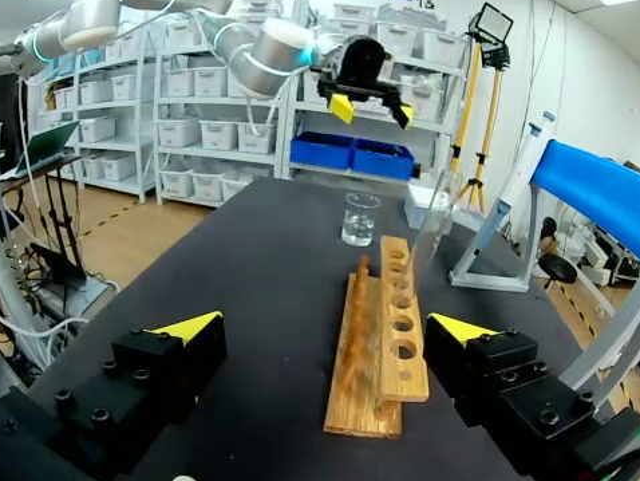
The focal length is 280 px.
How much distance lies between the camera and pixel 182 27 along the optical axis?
61.16 inches

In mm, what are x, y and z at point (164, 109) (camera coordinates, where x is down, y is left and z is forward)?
(-1278, 1579, 2293)

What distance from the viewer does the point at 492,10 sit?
1.00 m

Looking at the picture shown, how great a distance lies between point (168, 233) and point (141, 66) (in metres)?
1.46

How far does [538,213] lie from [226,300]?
488 mm

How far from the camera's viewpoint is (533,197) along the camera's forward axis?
34.8 cm

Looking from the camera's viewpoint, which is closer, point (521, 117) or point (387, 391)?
point (387, 391)

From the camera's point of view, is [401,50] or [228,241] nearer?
[228,241]

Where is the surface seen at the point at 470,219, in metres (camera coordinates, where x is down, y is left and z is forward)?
(-0.049, -0.383, 0.646)

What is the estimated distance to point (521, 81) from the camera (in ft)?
5.69

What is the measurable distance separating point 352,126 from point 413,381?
235.8cm

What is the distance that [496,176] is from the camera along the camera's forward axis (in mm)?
2172

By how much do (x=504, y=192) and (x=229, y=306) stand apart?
39.6cm

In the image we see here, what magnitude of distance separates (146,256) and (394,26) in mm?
2249

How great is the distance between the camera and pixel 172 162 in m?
2.41

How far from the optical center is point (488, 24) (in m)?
1.09

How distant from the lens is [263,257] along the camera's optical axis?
45.4cm

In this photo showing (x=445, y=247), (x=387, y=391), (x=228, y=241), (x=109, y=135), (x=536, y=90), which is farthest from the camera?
(x=109, y=135)

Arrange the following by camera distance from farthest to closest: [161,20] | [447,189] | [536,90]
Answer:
[536,90]
[161,20]
[447,189]

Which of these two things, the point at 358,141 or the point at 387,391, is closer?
the point at 387,391

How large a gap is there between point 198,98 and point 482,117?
2.33 meters

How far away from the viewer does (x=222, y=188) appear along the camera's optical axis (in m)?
2.10

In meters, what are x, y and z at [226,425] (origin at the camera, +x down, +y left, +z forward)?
(0.168, 0.084, 0.205)
